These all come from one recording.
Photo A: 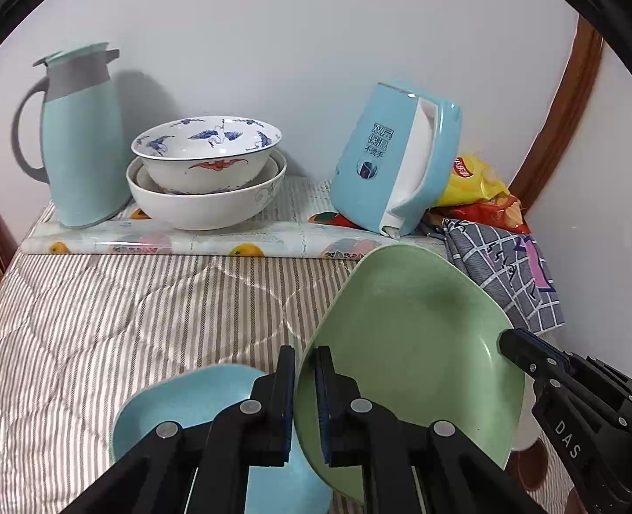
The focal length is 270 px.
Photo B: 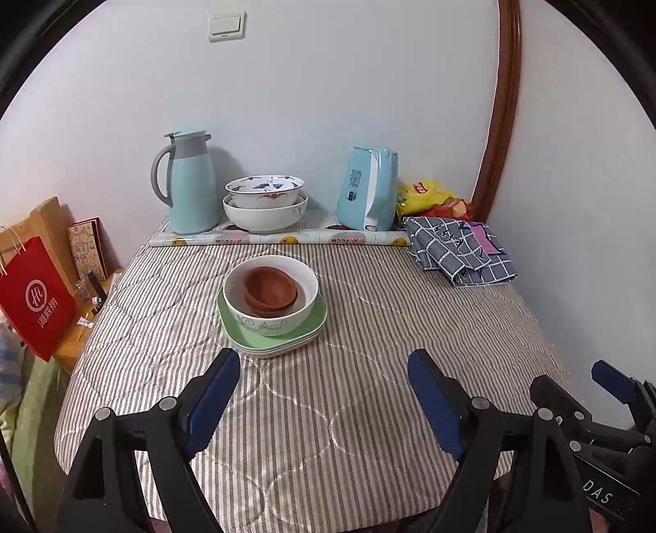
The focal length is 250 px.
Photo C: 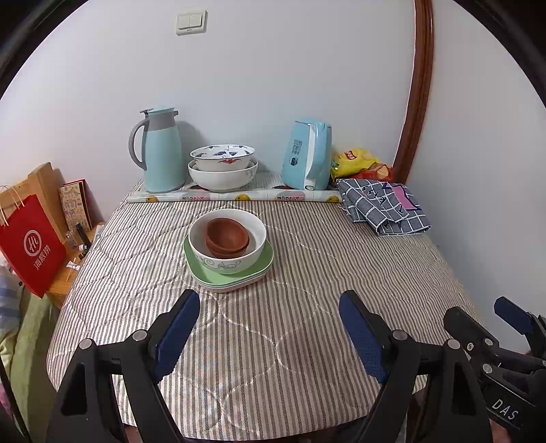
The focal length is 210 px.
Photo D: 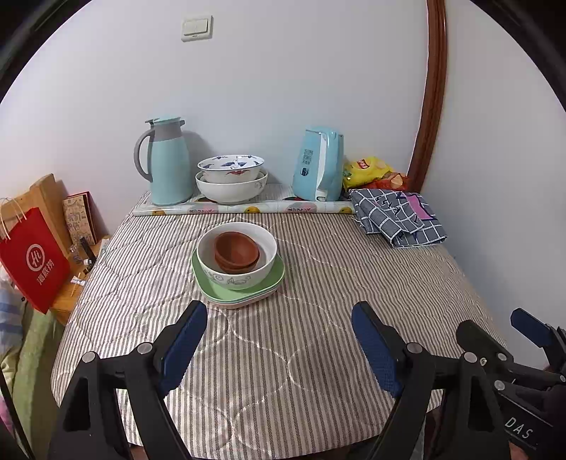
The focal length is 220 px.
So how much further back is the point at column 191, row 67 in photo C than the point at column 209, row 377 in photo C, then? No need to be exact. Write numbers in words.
Twenty-two centimetres

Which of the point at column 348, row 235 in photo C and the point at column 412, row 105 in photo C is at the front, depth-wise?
The point at column 348, row 235 in photo C

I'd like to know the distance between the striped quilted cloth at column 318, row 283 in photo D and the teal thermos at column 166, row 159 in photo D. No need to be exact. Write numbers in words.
Forty-seven centimetres

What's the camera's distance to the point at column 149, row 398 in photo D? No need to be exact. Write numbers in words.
Five centimetres

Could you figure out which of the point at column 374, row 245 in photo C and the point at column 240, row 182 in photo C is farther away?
The point at column 240, row 182 in photo C

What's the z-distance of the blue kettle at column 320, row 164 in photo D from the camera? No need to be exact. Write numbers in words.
Fifty-two centimetres

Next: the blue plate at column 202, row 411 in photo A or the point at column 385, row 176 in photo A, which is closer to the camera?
The blue plate at column 202, row 411 in photo A

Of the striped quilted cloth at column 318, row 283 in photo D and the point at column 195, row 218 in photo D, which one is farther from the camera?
The point at column 195, row 218 in photo D

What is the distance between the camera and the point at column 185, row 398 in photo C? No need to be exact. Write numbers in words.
Nineteen centimetres

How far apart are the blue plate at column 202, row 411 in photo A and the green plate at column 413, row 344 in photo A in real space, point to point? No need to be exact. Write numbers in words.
Sixteen centimetres

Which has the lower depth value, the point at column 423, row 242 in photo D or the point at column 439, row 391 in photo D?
The point at column 439, row 391 in photo D

